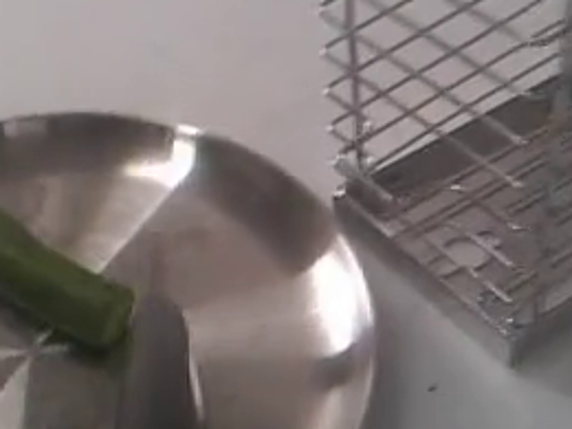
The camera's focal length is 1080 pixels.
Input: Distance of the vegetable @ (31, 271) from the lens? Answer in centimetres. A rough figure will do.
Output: Roughly 42 cm.
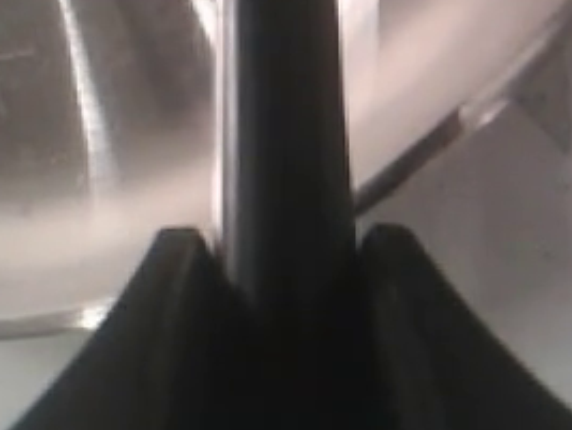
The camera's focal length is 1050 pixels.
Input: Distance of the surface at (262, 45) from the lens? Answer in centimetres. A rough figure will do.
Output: Roughly 11 cm.
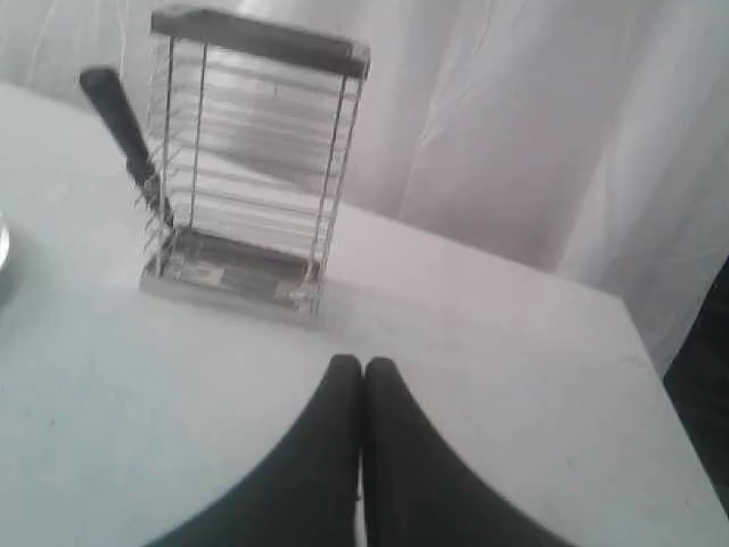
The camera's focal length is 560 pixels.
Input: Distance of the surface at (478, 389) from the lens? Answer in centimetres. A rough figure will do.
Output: Roughly 44 cm.
